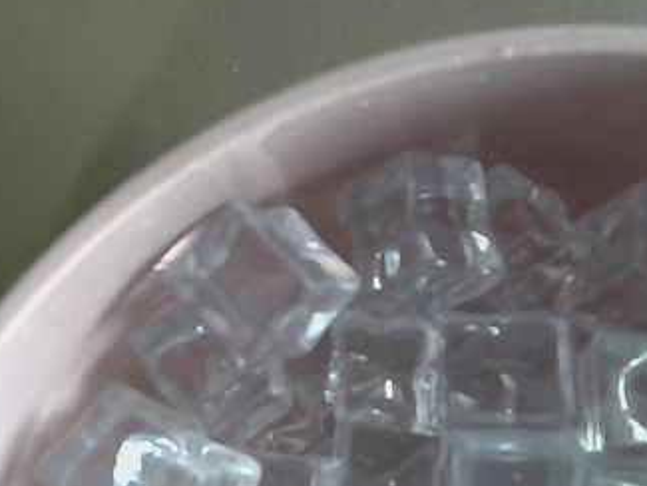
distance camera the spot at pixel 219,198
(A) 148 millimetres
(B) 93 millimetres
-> (A) 148 millimetres
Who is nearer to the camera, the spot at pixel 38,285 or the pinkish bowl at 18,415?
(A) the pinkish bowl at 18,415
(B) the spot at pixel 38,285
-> (B) the spot at pixel 38,285
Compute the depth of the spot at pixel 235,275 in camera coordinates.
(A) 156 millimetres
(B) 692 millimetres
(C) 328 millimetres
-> (A) 156 millimetres
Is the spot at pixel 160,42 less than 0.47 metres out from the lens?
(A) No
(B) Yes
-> (B) Yes
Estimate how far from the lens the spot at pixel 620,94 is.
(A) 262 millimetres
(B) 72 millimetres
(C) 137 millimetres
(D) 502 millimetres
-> (C) 137 millimetres
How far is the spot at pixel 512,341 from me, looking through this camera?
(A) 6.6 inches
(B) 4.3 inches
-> (A) 6.6 inches
